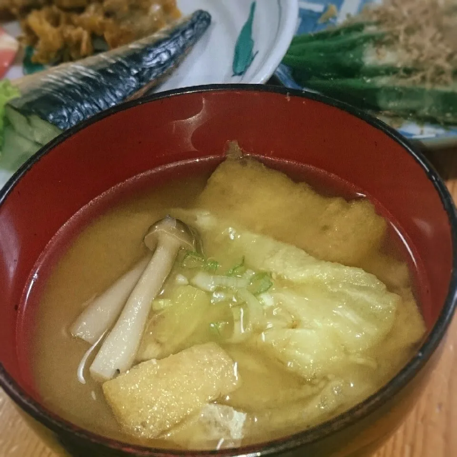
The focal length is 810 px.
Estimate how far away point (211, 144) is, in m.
0.228
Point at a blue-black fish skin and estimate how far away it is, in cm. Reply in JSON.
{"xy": [110, 75], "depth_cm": 30.2}
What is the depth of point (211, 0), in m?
0.343
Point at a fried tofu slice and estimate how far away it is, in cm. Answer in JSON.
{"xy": [294, 208], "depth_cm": 21.2}
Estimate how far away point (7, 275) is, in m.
0.193
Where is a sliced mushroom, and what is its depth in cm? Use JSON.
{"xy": [141, 299], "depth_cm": 19.2}
